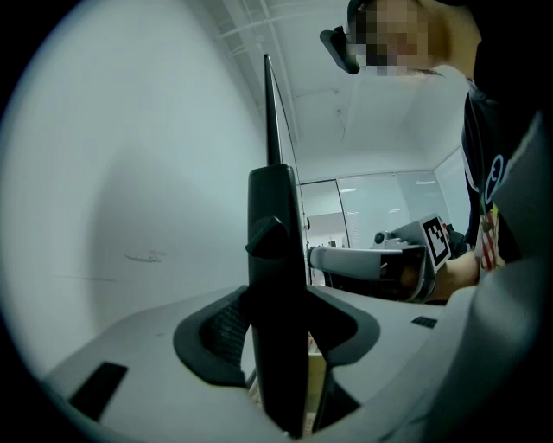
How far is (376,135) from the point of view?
7.070 feet

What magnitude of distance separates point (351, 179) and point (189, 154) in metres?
2.430

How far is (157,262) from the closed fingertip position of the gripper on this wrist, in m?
0.433

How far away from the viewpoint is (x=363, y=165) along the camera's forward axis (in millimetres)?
2171

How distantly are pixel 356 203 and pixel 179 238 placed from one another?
2.397 metres

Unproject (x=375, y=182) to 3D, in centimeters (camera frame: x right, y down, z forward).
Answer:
(182.3, -67.5, 201.6)

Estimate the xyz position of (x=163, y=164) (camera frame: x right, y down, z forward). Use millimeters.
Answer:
(-405, -198, 362)

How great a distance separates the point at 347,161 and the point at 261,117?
5.926 feet

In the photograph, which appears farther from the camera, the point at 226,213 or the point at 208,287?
the point at 226,213

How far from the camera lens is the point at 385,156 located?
6.821 feet

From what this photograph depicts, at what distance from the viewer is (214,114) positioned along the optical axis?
2.181ft

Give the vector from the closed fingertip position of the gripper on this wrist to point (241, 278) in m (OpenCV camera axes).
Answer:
(-0.227, 0.315, 0.655)

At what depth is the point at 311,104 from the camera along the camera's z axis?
5.753ft

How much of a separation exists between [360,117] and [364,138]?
1.644ft

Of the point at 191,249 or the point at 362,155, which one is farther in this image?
the point at 362,155

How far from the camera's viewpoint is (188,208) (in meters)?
0.472

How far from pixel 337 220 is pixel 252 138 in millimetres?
2073

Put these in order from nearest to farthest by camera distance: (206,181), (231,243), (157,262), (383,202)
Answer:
1. (157,262)
2. (206,181)
3. (231,243)
4. (383,202)

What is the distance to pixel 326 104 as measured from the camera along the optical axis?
5.753 ft

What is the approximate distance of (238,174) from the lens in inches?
36.96

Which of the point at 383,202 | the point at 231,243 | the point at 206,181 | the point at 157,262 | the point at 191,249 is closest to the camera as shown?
the point at 157,262

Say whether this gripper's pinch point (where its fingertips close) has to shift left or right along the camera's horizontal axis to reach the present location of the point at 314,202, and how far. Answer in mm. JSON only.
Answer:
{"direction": "right", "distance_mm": 712}

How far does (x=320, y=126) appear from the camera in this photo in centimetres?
217.4

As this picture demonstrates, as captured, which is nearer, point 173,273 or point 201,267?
point 173,273

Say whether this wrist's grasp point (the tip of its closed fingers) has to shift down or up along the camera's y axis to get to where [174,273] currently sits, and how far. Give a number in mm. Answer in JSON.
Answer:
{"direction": "down", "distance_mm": 133}

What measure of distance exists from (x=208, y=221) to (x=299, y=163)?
232.5 centimetres

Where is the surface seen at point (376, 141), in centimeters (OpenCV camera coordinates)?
(216.6, -169.6, 216.2)
